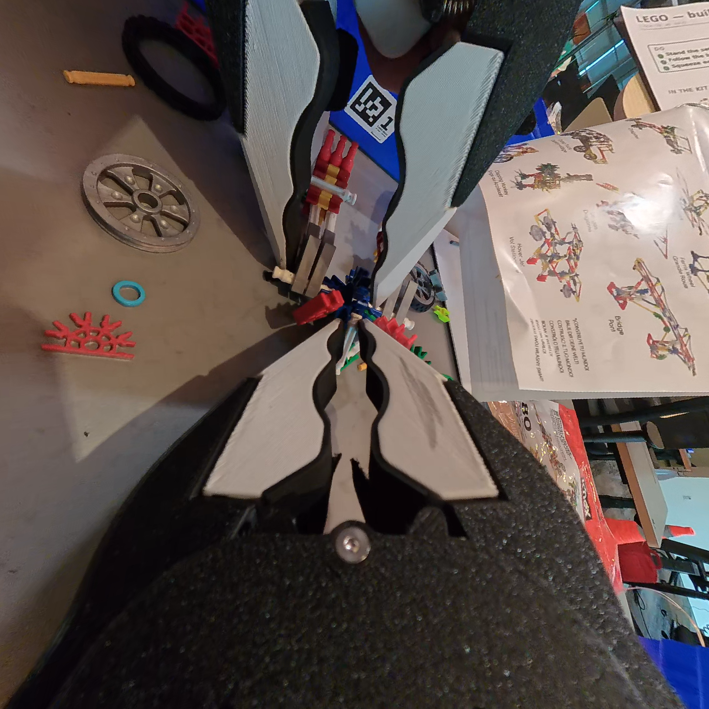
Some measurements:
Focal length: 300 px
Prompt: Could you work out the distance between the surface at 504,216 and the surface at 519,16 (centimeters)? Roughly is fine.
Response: 9 cm

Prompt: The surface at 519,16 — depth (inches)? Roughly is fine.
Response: 3 in

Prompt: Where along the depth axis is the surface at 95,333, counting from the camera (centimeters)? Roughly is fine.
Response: 10 cm

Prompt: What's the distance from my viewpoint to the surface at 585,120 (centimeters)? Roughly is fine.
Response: 164 cm

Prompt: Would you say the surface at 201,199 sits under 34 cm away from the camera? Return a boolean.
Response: true

